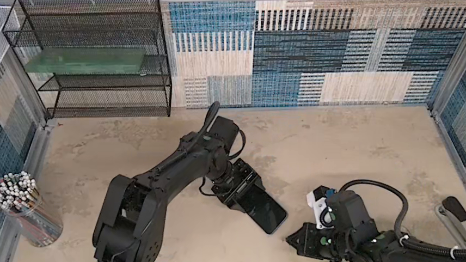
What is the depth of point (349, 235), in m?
0.72
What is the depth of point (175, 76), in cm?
117.8
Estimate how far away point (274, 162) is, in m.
1.12
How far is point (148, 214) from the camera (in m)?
0.61
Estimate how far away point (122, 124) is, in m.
1.21
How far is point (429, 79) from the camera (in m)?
1.21
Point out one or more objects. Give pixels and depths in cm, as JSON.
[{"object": "green board on shelf", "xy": [56, 60], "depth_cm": 99.6}, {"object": "cup of coloured pencils", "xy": [39, 224], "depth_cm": 91.2}, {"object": "black handled tool", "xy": [450, 209], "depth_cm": 96.1}, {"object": "black wire mesh shelf", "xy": [79, 52], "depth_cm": 108.5}]
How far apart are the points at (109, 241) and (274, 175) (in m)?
0.57
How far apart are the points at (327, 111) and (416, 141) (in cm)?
25.9
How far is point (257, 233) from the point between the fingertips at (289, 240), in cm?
9.9
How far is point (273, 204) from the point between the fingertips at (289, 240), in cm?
10.0
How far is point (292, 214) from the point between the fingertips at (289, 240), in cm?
10.3
